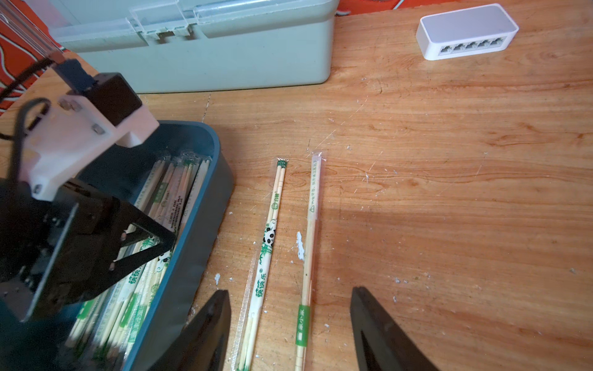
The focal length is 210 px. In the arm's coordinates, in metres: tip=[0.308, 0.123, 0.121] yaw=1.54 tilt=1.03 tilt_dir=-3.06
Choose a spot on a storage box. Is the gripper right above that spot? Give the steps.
Storage box: at (178, 45)
Going straight down, the gripper lands at: (313, 308)
Offset right in the picture ≈ -0.163 m
Offset up in the picture ≈ 0.291 m
Picture right, in the arm's axes = (cos(yaw), sin(yaw)) = (cos(1.54), sin(1.54)) = (0.031, 1.000)
Picture up, in the arm's axes = (-sin(yaw), cos(yaw)) = (-1.000, 0.031)
Move = offset right × picture right + offset up × picture up = -0.163 × (0.031, 1.000) + 0.291 × (-1.000, 0.031) = (-0.296, -0.154) m
Target = tip + move = (0.308, 0.123) + (-0.296, -0.154) = (0.012, -0.031) m
Length of the move = √((-0.296)² + (-0.154)²) = 0.334 m
Lined up (within 0.02 m)? 0.334 ≥ 0.02, so no
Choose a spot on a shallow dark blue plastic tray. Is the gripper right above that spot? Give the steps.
Shallow dark blue plastic tray: at (116, 173)
Going straight down, the gripper lands at: (313, 308)
Offset right in the picture ≈ -0.238 m
Offset up in the picture ≈ 0.138 m
Picture right, in the arm's axes = (cos(yaw), sin(yaw)) = (cos(1.54), sin(1.54)) = (0.031, 1.000)
Picture up, in the arm's axes = (-sin(yaw), cos(yaw)) = (-1.000, 0.031)
Move = offset right × picture right + offset up × picture up = -0.238 × (0.031, 1.000) + 0.138 × (-1.000, 0.031) = (-0.145, -0.234) m
Target = tip + move = (0.308, 0.123) + (-0.145, -0.234) = (0.163, -0.111) m
Length of the move = √((-0.145)² + (-0.234)²) = 0.275 m
Lined up (within 0.02 m)? 0.275 ≥ 0.02, so no
